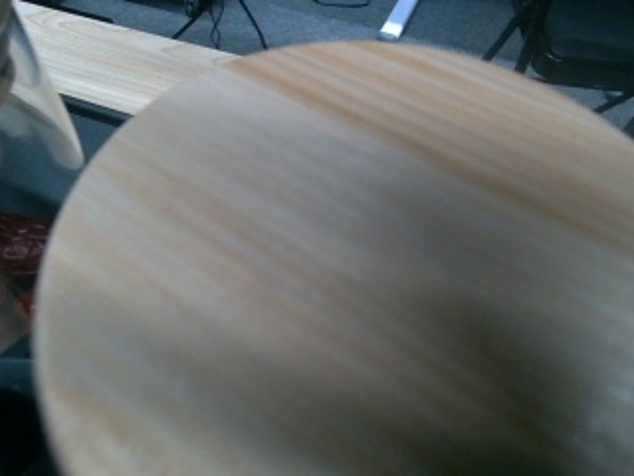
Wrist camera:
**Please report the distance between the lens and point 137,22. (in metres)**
Looks like 1.634 metres.

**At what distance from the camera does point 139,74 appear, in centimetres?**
Maybe 32.9 centimetres.

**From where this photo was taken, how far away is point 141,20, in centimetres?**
Around 164.1 centimetres.

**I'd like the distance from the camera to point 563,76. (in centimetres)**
About 84.3 centimetres from the camera.

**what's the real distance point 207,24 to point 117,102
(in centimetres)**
Estimated: 155.1 centimetres.

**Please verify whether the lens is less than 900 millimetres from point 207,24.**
no

